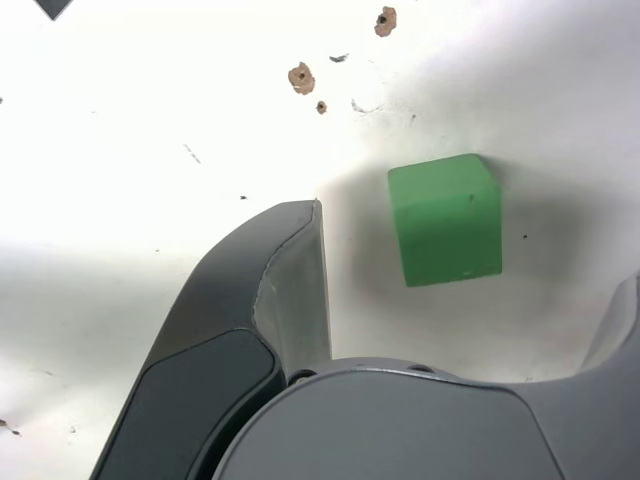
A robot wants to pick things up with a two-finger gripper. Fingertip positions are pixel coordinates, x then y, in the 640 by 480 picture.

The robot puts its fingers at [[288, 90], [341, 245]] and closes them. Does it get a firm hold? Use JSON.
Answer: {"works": false, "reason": "misses"}

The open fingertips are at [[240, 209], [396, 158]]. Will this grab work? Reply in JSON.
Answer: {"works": false, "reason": "finger_hits_object"}

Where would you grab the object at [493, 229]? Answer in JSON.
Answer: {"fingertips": [[370, 220], [510, 195]]}

